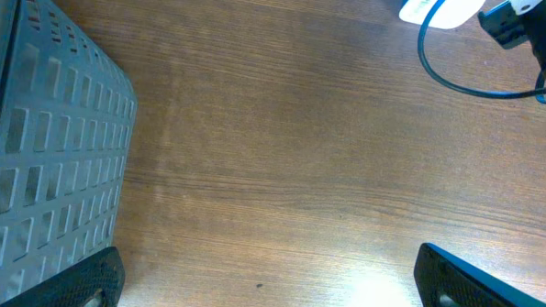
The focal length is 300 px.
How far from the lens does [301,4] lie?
41.9cm

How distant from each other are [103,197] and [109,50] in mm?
207

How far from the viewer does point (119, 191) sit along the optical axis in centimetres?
40.1

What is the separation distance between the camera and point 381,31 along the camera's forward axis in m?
0.424

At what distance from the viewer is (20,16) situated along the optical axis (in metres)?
0.144

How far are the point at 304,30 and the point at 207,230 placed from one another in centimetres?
31.1

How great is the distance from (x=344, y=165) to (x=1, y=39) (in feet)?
1.221

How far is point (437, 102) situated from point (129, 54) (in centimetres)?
43.9

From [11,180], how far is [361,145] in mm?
376

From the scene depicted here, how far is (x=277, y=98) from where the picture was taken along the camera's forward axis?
418mm

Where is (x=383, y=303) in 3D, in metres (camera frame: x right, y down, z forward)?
(0.159, 0.218, 0.426)

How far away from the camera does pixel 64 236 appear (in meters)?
0.253

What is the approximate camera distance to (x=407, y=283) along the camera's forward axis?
0.427 m

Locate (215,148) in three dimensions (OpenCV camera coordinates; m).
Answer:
(-0.080, -0.008, 0.414)

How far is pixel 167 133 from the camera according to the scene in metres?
0.411

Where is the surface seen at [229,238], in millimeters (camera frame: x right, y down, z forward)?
(-60, 119, 415)

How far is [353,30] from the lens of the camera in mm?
422

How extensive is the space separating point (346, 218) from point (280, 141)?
144 mm
